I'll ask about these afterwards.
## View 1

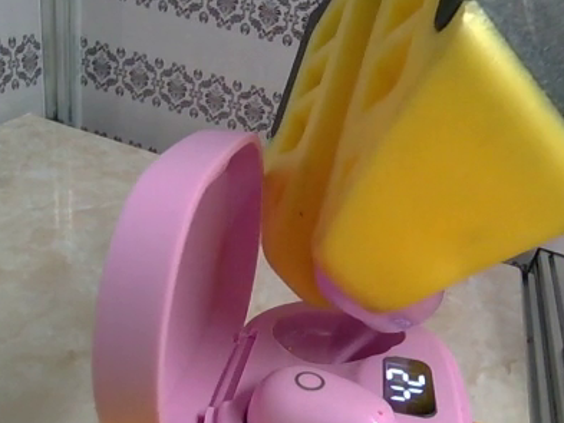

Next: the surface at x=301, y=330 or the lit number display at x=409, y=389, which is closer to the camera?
The lit number display at x=409, y=389
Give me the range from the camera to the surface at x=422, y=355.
9.6 centimeters
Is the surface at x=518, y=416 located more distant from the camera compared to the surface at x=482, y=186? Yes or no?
Yes
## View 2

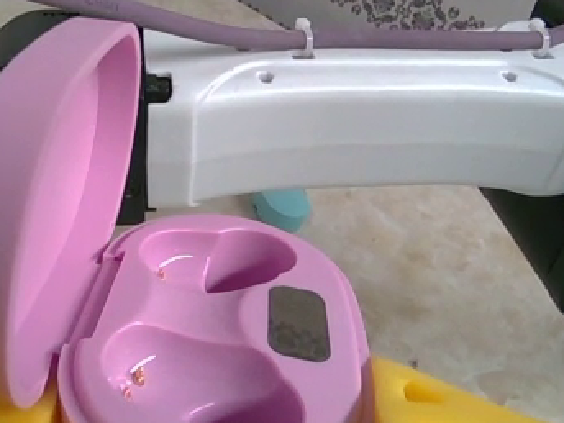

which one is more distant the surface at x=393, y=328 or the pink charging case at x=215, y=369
The surface at x=393, y=328
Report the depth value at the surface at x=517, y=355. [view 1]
52.4 centimeters
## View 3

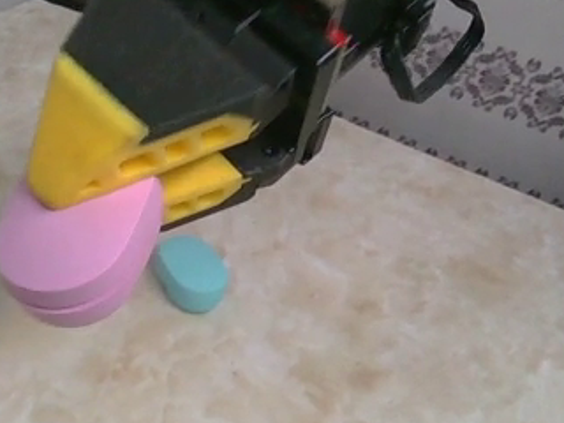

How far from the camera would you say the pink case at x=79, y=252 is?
18.3 centimeters
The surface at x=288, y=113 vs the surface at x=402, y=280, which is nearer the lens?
The surface at x=288, y=113
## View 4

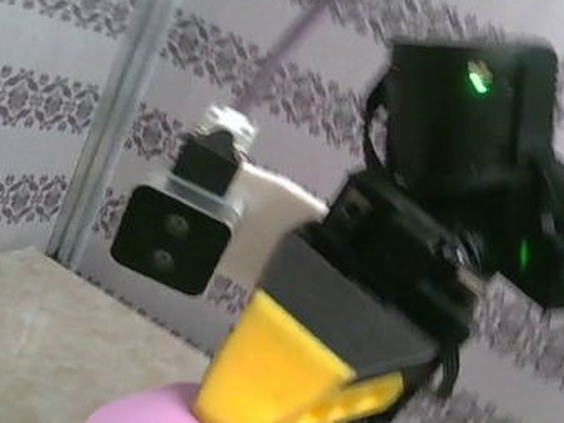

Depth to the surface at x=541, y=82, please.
27.4 centimeters
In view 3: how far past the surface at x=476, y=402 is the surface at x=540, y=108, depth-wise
27.8 centimeters
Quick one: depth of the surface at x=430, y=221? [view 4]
21.7 centimeters
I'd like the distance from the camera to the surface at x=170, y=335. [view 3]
44.9 centimeters
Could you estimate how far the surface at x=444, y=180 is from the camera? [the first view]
7.2 centimeters
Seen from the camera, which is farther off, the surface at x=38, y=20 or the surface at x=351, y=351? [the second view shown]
The surface at x=38, y=20
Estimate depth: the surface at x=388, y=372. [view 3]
47.2 centimeters
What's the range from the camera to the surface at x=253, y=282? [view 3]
51.2 centimeters
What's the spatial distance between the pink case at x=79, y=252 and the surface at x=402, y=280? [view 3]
40.4 centimeters
